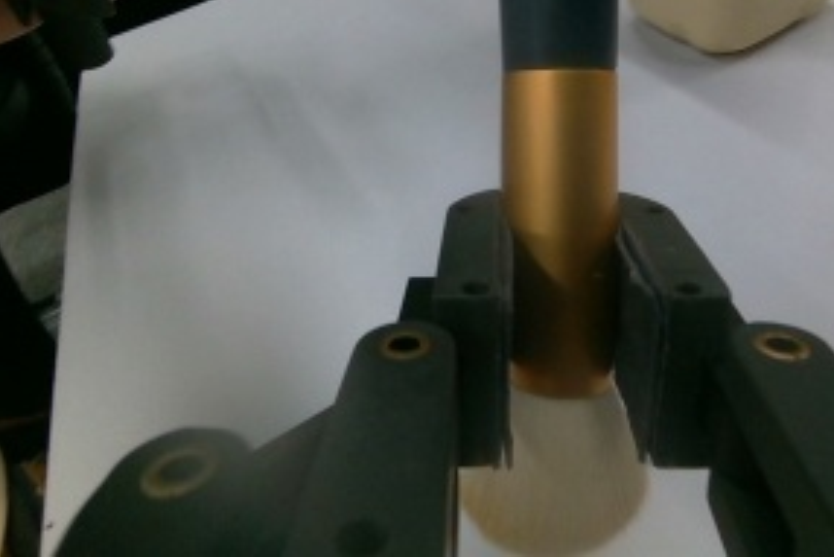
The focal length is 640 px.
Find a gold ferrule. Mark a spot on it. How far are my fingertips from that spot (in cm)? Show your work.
Where the fingertips would meet: at (547, 242), depth ≈ 11.2 cm
Gold ferrule: at (561, 100), depth ≈ 7.3 cm
Forward = object depth - fingertip depth = 7.3 - 11.2 = -3.9 cm
Right of the fingertips ≈ -0.1 cm
Down from the fingertips ≈ -1.9 cm
Straight-line distance = sqrt(forward^2 + right^2 + down^2) = sqrt((-3.9)^2 + (-0.1)^2 + (-1.9)^2) = 4.3 cm
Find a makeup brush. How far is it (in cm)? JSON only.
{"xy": [546, 505], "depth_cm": 7.8}
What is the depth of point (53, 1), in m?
0.206
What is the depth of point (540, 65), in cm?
7.3
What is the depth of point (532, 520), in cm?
7.9
